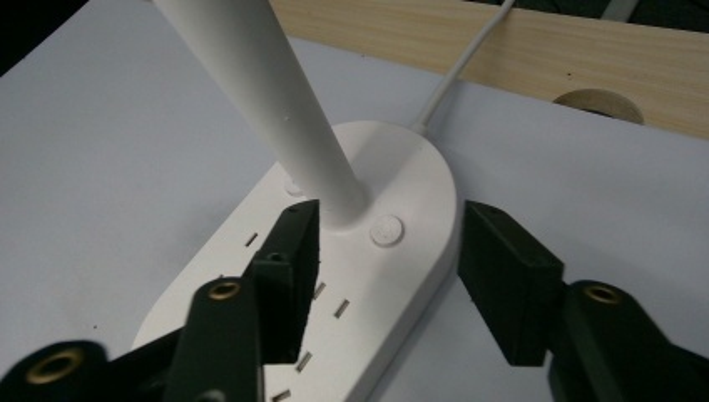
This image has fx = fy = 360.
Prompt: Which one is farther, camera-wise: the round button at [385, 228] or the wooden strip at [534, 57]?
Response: wooden strip

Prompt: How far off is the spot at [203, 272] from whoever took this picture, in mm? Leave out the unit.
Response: 168

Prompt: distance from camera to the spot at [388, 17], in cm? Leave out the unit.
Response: 30.1

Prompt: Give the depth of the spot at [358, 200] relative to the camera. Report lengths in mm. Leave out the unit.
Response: 151

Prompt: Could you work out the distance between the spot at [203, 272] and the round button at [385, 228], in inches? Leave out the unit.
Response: 3.4

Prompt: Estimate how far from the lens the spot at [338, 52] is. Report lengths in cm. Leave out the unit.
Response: 26.3

